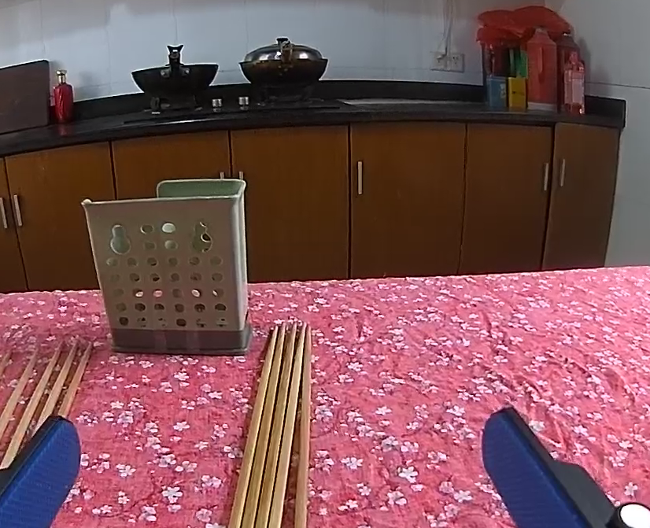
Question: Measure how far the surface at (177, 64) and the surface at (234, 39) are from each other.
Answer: 51 centimetres

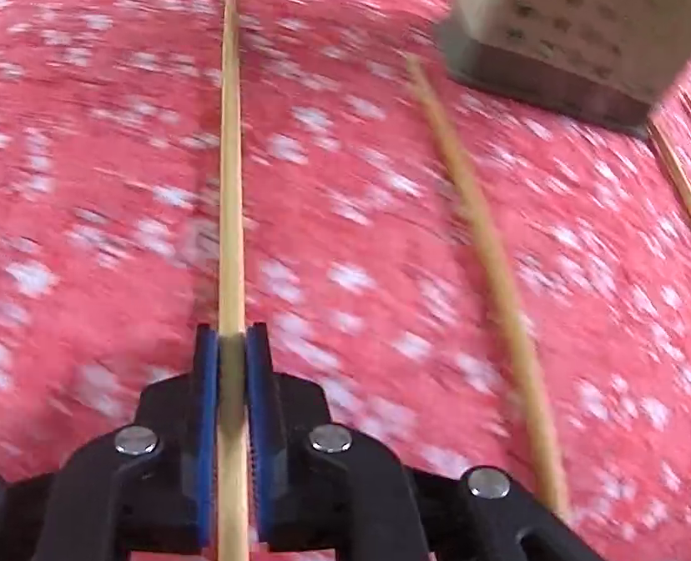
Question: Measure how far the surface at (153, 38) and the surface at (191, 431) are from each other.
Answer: 17 centimetres

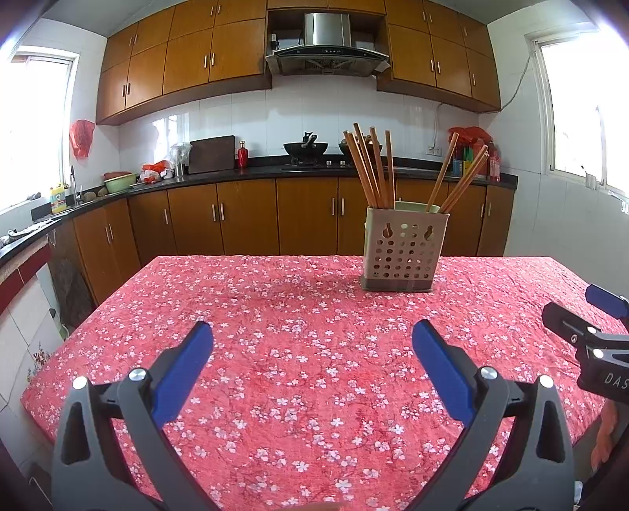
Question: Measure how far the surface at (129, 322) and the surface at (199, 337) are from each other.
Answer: 31 centimetres

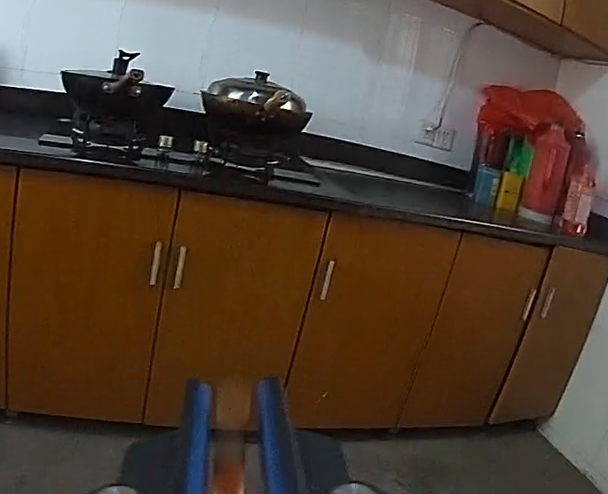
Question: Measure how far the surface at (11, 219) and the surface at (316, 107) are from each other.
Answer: 107 centimetres

